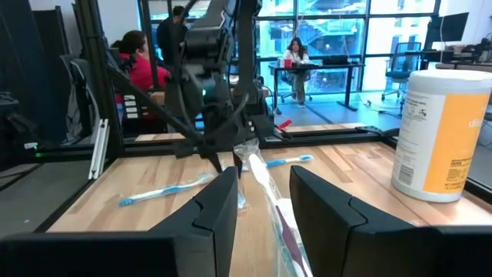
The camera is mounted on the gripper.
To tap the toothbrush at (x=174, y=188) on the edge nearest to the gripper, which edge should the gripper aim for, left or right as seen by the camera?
Right.
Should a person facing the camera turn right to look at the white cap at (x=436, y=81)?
No.
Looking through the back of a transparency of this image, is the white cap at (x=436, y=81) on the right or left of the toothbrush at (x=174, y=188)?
Left.
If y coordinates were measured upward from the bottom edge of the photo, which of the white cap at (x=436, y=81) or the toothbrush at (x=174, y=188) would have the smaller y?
The toothbrush.
